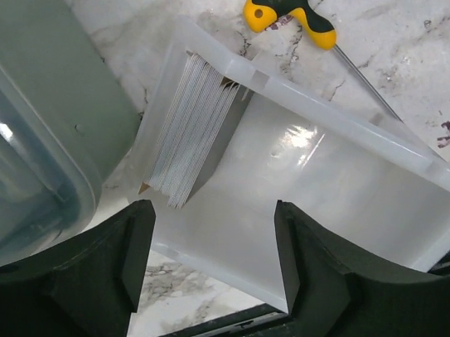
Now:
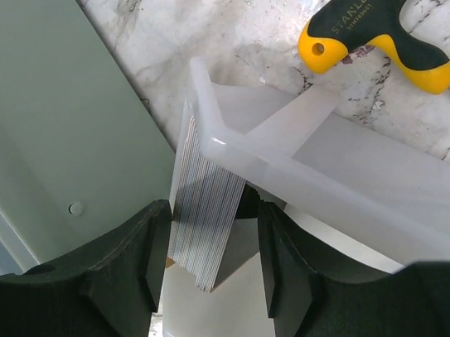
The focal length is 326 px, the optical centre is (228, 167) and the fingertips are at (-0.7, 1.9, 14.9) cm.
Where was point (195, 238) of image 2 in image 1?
[175, 160]
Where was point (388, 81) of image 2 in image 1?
[300, 42]
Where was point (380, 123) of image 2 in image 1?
[296, 72]
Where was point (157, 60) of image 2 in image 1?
[116, 21]
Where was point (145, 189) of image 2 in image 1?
[118, 127]
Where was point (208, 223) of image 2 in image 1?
[191, 143]
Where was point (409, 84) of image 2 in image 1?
[312, 45]
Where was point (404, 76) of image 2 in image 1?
[309, 39]
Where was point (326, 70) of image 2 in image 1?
[262, 31]
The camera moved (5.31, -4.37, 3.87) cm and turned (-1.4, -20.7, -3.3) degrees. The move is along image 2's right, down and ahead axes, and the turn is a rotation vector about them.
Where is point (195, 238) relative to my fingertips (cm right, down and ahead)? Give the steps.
Same point in image 1: (175, 160)
Lens distortion: small
Without the rotation = (175, 160) rotated by (1.4, 20.7, 3.3) degrees = (295, 152)
Disparity in x = 295 - 195 = 100 px
Pixels from centre = 295 - 228 = 67 px
Depth = (focal length · move right - pixels from centre · move ahead) / disparity = (326 · 5.31 - 67 · 3.87) / 100 = (1731.06 - 259.29) / 100 = 1471.77 / 100 = 14.7 cm
Right of the camera = (x - centre x) · depth / focal length = (195 - 228) · 14.7 / 326 = -1.5 cm
Down from the camera = (y - centre y) · depth / focal length = (238 - 167) · 14.7 / 326 = 3.2 cm
Offset = (right, down, depth) - fingertips = (-1.5, 3.2, 14.7) - (-0.7, 1.9, 14.9) = (-0.8, 1.3, -0.2) cm
Between the fingers? yes
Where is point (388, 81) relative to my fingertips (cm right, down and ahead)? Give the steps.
Same point in image 1: (300, 42)
Lens distortion: small
Without the rotation = (300, 42) rotated by (1.4, 20.7, 3.3) degrees = (452, 19)
Disparity in x = 452 - 388 = 64 px
Pixels from centre = 452 - 228 = 224 px
Depth = (focal length · move right - pixels from centre · move ahead) / disparity = (326 · 5.31 - 224 · 3.87) / 64 = (1731.06 - 866.88) / 64 = 864.18 / 64 = 13.5 cm
Right of the camera = (x - centre x) · depth / focal length = (388 - 228) · 13.5 / 326 = 6.6 cm
Down from the camera = (y - centre y) · depth / focal length = (81 - 167) · 13.5 / 326 = -3.6 cm
Offset = (right, down, depth) - fingertips = (6.6, -3.6, 13.5) - (-0.7, 1.9, 14.9) = (7.3, -5.5, -1.4) cm
Between the fingers? no
